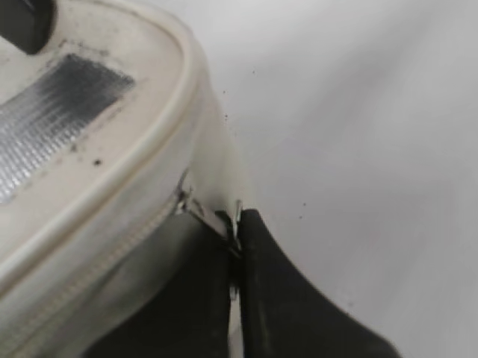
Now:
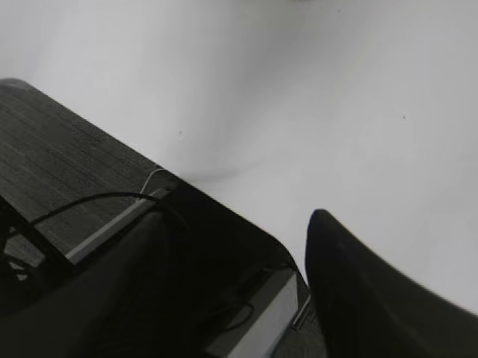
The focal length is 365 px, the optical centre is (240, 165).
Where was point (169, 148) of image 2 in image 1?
out of view
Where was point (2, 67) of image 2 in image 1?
out of view
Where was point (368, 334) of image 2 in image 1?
on the gripper
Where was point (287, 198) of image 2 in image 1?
out of view
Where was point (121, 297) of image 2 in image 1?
on the gripper
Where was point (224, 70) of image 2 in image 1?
out of view
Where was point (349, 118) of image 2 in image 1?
out of view
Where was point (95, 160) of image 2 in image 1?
out of view
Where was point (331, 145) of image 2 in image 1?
out of view
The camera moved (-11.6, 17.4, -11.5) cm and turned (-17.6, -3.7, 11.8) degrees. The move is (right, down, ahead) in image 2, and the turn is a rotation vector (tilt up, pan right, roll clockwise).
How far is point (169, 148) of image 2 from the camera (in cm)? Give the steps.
In image 1: out of view, so can't triangulate
Estimated depth: about 29.1 cm
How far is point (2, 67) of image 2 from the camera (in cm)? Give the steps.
In image 1: out of view, so can't triangulate
Estimated depth: about 35.4 cm
